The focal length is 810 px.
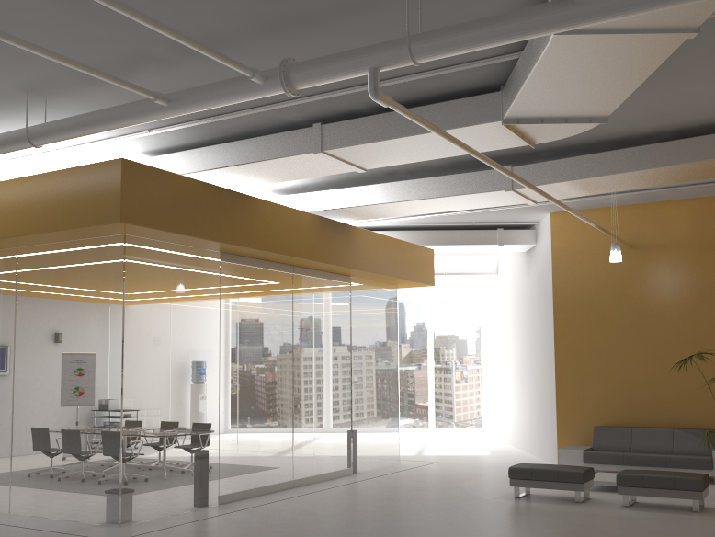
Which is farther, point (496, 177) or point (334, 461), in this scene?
point (334, 461)

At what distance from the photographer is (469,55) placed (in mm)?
7352

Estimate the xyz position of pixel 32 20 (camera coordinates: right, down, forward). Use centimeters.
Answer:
(-258, -197, 649)

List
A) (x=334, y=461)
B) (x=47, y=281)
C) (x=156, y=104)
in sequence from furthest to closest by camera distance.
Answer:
(x=334, y=461) > (x=47, y=281) > (x=156, y=104)

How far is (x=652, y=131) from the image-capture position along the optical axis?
32.1ft

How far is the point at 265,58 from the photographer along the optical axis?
734 centimetres

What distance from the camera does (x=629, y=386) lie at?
13.8 meters

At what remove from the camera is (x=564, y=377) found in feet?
47.0

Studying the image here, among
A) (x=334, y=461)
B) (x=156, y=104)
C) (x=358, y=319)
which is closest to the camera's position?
(x=156, y=104)

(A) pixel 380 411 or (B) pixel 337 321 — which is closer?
(B) pixel 337 321

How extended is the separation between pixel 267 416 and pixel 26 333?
344 centimetres

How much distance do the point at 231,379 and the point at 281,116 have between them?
3.71 m

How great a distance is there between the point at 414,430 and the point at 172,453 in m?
13.2

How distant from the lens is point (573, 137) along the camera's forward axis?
32.7ft

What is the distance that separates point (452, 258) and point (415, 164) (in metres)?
9.78

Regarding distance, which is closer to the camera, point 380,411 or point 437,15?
point 437,15

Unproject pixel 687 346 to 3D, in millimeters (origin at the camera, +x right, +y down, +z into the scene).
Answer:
(5385, 1270, 13394)

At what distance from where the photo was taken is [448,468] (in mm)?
14108

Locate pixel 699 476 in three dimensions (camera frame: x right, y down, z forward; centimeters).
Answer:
(412, 251, 984)

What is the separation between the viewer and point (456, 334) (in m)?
22.6

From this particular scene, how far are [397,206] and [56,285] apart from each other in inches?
187

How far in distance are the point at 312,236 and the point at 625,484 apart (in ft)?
17.5

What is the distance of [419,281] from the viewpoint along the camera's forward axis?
1489 centimetres
